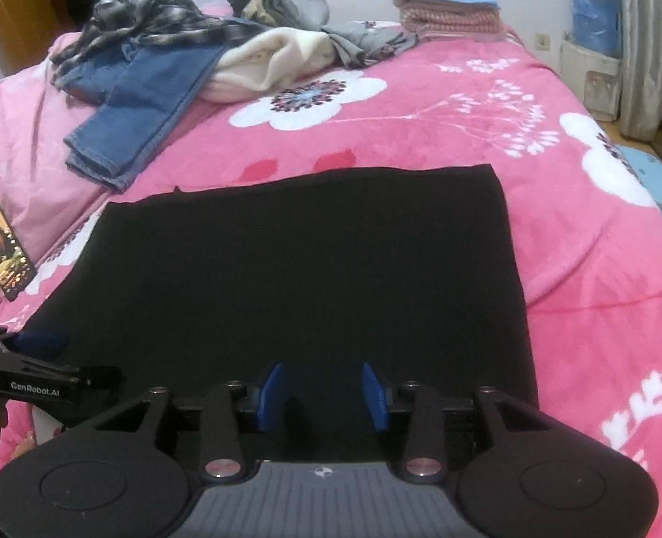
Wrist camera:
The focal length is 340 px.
Of the two, the bed at <580, 270> and the point at <250, 153>, which is closest to the camera? -> the bed at <580, 270>
Ranking the point at <203, 219> and the point at <234, 342> by distance from the camera, which comes out farther? -> the point at <203, 219>
How far off is the point at <424, 364> from whoever took this picture? -> 18 centimeters
Given the point at <285, 9> and the point at <247, 420>, return the one farther from the camera. -> the point at <285, 9>
Checking: how far is the point at <276, 169> from my camera right now? -> 37 centimeters
